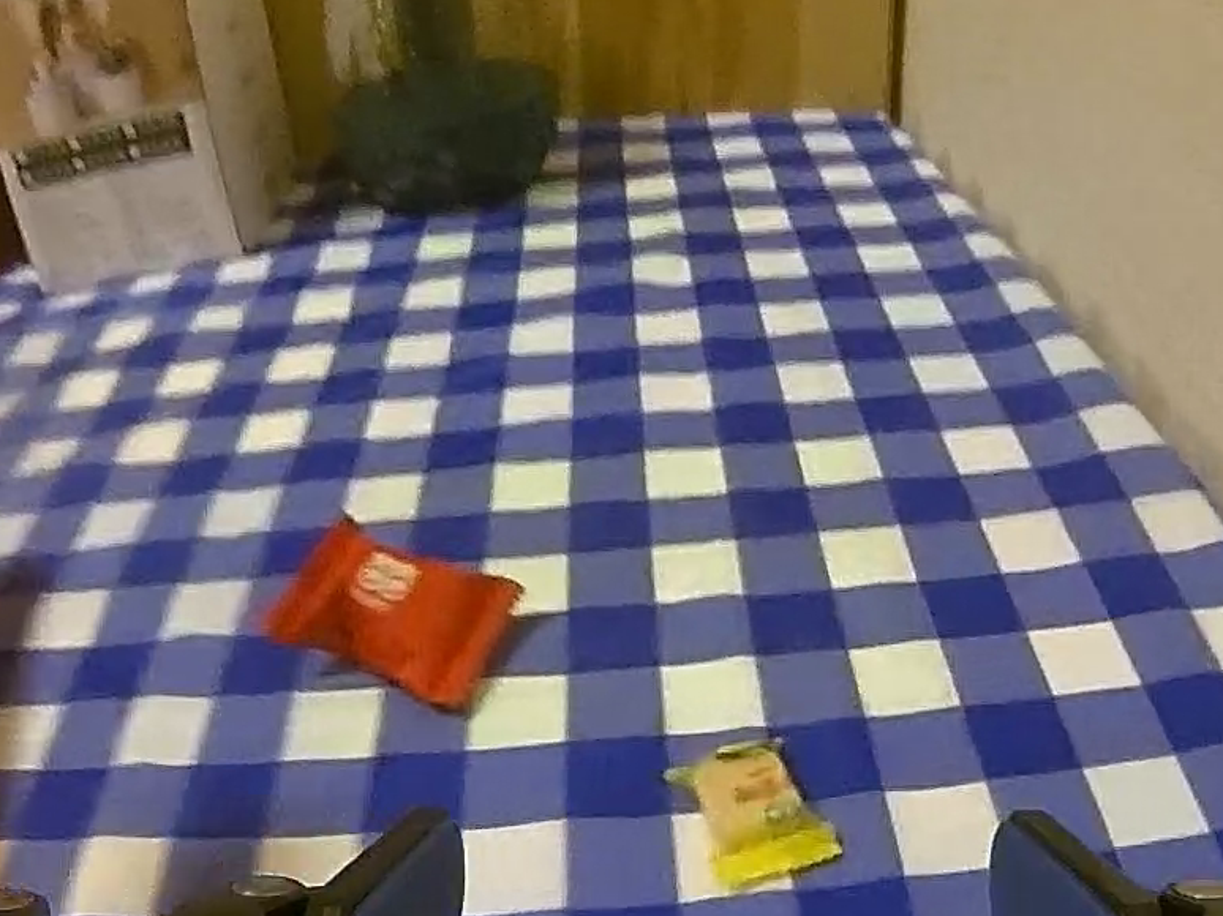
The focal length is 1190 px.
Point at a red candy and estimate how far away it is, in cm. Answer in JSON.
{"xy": [416, 621], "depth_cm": 33.1}
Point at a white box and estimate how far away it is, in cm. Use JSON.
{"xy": [127, 71], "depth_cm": 51.9}
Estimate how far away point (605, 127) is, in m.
0.72
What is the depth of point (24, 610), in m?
0.37
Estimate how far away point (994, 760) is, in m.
0.31
